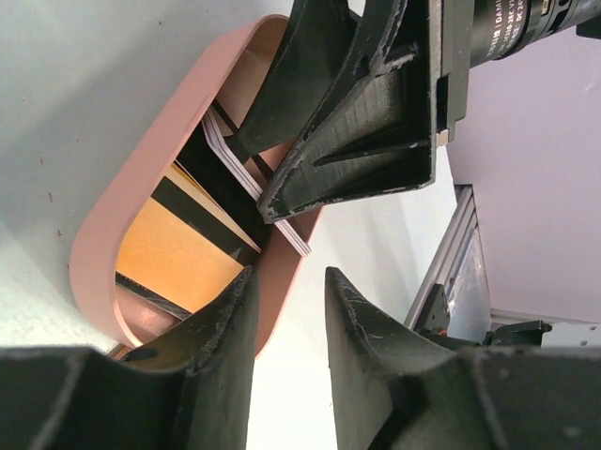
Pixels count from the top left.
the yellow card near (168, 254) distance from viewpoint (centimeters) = 18.7
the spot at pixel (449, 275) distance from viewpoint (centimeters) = 56.9
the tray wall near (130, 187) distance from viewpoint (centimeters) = 15.9
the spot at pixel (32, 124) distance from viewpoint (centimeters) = 15.8
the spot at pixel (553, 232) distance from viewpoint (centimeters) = 64.2
